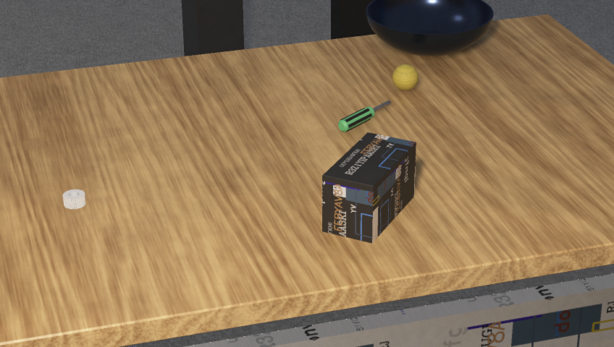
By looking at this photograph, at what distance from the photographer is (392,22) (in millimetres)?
2151

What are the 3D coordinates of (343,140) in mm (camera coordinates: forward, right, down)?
(1815, 49, -44)

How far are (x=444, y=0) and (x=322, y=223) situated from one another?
699 millimetres

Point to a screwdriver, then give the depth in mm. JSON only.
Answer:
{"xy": [360, 117], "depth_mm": 1847}

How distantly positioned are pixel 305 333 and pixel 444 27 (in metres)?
1.145

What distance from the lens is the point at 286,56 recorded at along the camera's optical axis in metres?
2.081

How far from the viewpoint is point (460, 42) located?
2024mm

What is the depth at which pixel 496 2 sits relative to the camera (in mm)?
4830

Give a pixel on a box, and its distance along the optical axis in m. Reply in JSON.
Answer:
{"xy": [368, 187], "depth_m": 1.541}

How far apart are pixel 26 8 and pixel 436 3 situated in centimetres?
290.8

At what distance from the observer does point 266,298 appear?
1.469m

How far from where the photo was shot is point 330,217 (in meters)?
1.583

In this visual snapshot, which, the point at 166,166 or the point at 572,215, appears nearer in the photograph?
the point at 572,215

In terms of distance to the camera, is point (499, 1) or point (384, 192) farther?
point (499, 1)

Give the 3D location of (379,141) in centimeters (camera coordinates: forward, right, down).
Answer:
(164.0, 8.8, -3.9)

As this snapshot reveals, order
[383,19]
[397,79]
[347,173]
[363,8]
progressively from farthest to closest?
[363,8] > [383,19] > [397,79] > [347,173]

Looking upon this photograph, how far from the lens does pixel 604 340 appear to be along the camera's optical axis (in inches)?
46.22

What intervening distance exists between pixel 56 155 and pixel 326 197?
1.346 ft

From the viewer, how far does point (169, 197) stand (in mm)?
1675
